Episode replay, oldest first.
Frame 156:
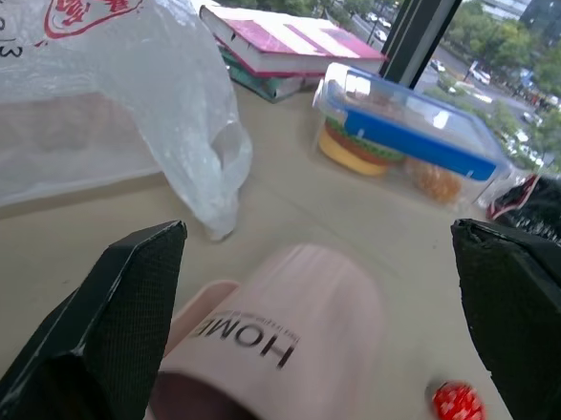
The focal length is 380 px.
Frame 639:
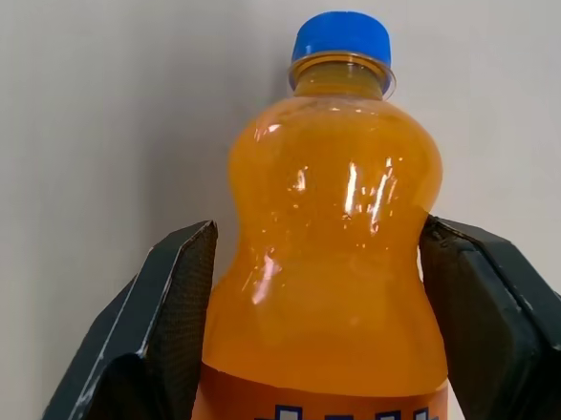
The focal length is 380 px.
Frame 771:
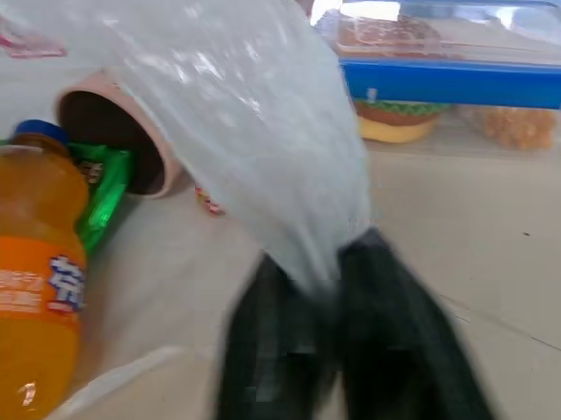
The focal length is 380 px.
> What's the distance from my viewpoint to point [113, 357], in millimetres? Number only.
164
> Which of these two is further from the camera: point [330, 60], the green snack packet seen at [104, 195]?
green snack packet seen at [104, 195]
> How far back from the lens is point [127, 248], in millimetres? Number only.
212
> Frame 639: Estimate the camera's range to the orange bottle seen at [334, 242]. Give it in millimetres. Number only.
81
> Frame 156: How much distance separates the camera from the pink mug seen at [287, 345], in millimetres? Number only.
138
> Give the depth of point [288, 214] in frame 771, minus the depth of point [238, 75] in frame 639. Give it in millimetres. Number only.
-69
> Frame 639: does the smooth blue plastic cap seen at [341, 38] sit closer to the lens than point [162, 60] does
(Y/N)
Y
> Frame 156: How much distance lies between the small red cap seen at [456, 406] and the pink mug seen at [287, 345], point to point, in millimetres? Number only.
129
